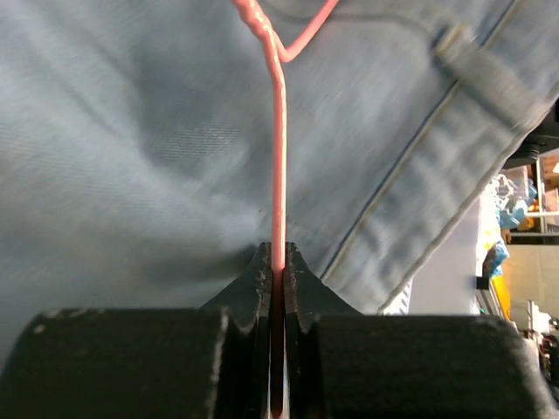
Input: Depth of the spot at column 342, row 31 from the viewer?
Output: roughly 0.16 metres
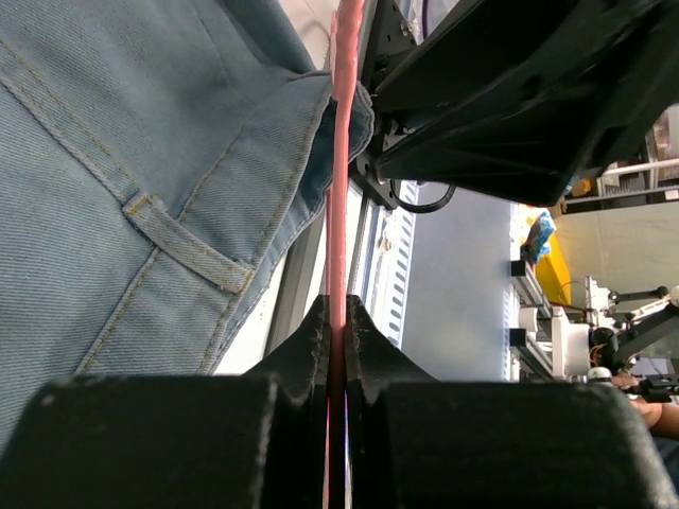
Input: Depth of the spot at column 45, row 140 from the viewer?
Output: roughly 0.14 metres
